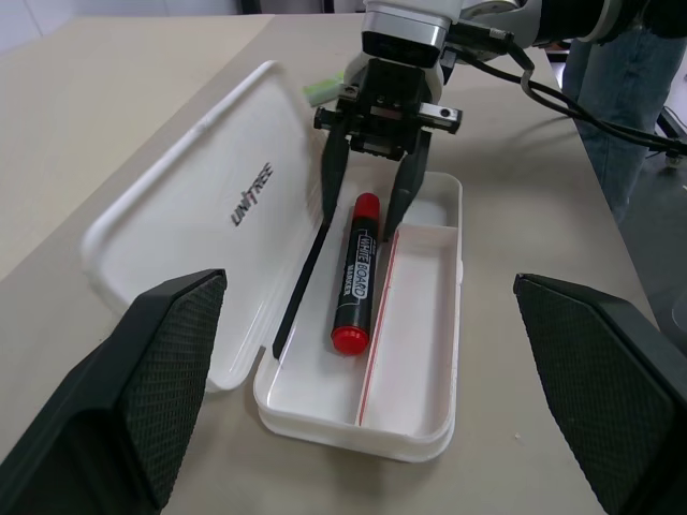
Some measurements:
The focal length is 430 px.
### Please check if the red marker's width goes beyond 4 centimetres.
nope

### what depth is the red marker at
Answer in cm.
21.8

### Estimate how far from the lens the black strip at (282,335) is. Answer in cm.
22.2

